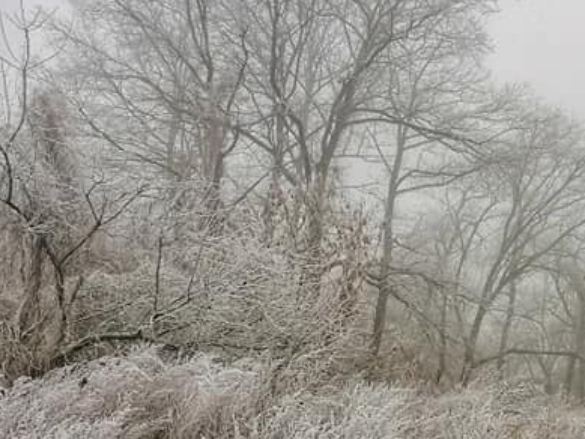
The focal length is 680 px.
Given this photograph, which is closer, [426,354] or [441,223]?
[426,354]

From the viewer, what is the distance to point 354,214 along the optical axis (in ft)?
32.3

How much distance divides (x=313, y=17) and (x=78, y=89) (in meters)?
5.67

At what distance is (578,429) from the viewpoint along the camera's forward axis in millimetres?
5215

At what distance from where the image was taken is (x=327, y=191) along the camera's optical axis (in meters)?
10.3

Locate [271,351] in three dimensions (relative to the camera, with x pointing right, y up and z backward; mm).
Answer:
(-177, -1263, -6670)

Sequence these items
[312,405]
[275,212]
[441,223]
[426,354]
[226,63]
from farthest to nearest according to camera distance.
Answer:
[441,223] → [226,63] → [426,354] → [275,212] → [312,405]

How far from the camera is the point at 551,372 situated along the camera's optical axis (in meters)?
22.1

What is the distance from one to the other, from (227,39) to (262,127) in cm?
209

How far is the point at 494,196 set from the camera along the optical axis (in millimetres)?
20998

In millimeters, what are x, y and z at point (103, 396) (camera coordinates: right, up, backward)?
(-1056, -1039, -4244)

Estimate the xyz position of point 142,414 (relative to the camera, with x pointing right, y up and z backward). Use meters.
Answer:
(-0.83, -1.13, -4.15)

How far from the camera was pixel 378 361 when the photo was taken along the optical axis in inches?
382

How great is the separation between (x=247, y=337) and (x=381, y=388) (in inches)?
60.4

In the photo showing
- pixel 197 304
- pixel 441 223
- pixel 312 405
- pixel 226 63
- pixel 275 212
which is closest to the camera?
pixel 312 405

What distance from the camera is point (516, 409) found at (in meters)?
6.92

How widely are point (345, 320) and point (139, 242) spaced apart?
7.93 ft

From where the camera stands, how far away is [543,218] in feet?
74.9

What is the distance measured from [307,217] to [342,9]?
946cm

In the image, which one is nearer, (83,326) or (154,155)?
(83,326)

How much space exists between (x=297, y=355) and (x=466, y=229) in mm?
18529

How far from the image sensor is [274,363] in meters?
5.82

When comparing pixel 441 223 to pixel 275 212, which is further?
pixel 441 223
